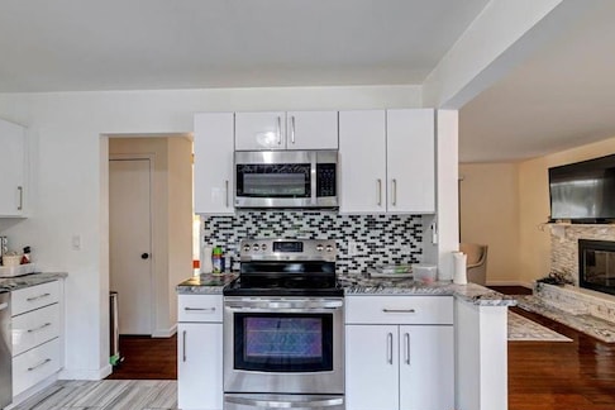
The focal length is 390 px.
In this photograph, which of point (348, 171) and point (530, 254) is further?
point (530, 254)

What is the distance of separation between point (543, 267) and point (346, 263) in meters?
5.47

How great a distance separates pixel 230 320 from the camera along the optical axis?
2428 millimetres

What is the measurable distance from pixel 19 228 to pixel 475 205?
734 cm

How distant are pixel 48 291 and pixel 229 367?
1707 millimetres

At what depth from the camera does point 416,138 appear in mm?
2889

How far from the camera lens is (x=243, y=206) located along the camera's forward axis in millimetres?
2773

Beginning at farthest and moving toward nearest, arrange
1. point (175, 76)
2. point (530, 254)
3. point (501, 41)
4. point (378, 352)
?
point (530, 254) > point (175, 76) > point (378, 352) > point (501, 41)

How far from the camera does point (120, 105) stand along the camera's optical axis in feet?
10.7

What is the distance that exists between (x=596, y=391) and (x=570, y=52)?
8.36 feet

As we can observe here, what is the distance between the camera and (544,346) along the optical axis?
4.16 meters

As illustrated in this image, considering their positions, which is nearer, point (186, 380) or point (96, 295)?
point (186, 380)

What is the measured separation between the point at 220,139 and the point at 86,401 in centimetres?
221

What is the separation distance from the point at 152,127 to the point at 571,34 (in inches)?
119

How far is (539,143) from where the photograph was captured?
583cm

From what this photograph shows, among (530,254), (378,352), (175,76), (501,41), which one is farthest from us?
(530,254)

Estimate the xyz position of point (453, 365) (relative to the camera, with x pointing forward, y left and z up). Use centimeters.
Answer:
(247, -93, -103)

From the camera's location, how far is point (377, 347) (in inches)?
97.6

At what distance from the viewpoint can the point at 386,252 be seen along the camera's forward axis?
3.18 meters

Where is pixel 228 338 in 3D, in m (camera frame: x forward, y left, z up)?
(2.42, 0.51, -0.86)

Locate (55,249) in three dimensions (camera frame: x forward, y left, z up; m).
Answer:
(3.22, 2.18, -0.39)

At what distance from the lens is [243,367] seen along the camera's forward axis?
241 centimetres
